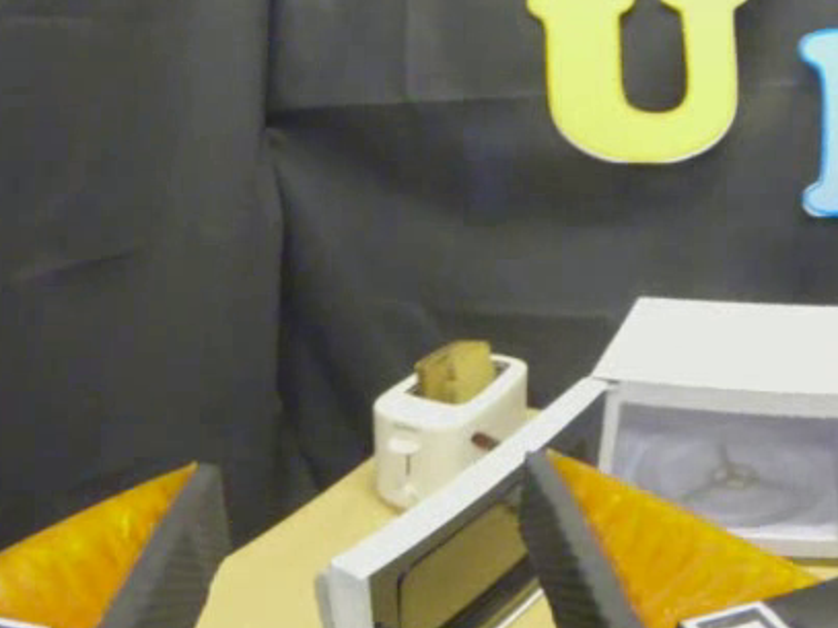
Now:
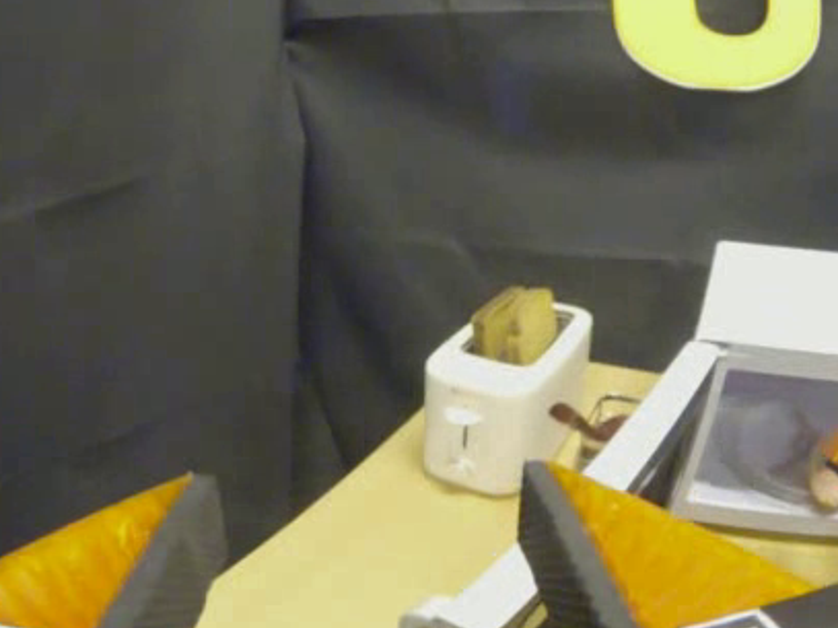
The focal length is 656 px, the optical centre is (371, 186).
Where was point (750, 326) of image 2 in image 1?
[638, 366]
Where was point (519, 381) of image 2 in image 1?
[451, 417]
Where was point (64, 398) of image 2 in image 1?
[69, 432]
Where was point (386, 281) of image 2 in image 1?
[354, 340]
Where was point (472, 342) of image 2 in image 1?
[416, 387]
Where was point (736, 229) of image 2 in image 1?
[663, 287]
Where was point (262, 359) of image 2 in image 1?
[245, 406]
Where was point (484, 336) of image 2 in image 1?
[426, 381]
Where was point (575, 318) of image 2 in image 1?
[510, 367]
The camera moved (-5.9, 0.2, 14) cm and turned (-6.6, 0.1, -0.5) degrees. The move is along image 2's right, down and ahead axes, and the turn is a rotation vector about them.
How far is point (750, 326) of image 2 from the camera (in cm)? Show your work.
Match in image 1: (638, 366)
Lens distortion: too large to triangulate
Depth by eye ≈ 49.1 cm
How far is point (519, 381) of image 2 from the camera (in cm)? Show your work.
Match in image 1: (451, 417)
Lens distortion: too large to triangulate
Depth by eye ≈ 61.4 cm
